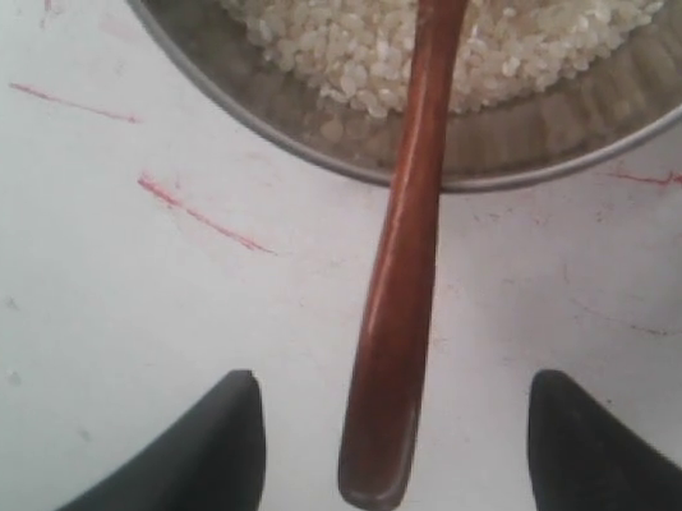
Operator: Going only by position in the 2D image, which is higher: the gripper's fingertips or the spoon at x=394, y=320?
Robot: the spoon at x=394, y=320
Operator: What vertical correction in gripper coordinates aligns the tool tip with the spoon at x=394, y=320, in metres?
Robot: 0.023 metres up
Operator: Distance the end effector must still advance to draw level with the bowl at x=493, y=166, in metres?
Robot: approximately 0.033 metres
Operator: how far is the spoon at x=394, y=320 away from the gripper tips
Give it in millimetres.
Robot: approximately 26 millimetres
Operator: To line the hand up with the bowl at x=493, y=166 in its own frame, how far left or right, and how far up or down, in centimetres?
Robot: 2.1 centimetres to the right / 4.9 centimetres up
